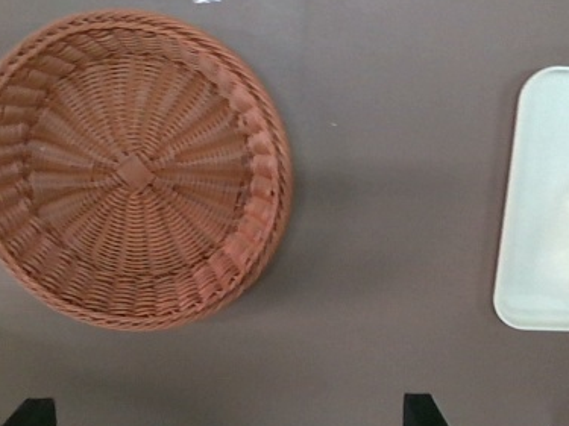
### In three-dimensional space, how far apart are the surface at (69, 226) and the surface at (407, 291)?
Options: 74.5 centimeters | 50.8 centimeters | 34.7 centimeters | 109.2 centimeters
34.7 centimeters

### Length of the straight line joining the surface at (149, 61) and the surface at (290, 31)?
Options: 13.4 centimeters | 6.7 centimeters
13.4 centimeters

### Depth reading at the surface at (196, 112)?
Options: 29.9 centimeters | 100.2 centimeters | 54.7 centimeters
54.7 centimeters

